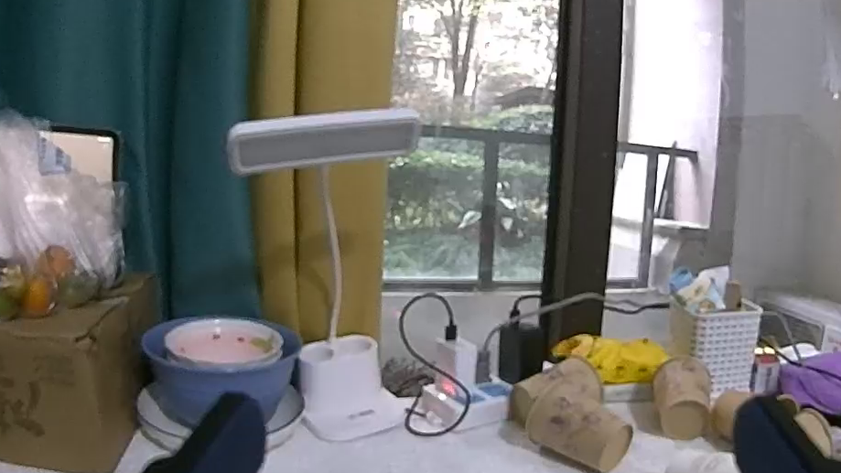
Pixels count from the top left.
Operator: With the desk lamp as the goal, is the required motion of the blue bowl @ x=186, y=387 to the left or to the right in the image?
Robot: right
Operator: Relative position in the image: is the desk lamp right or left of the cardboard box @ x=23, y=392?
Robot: right
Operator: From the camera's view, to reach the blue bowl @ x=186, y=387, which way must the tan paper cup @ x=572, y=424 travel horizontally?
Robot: left
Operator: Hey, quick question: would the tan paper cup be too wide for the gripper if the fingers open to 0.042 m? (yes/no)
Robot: yes
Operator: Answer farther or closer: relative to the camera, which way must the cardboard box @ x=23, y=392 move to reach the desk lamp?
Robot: farther
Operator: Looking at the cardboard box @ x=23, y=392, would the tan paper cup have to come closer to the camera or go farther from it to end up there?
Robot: closer
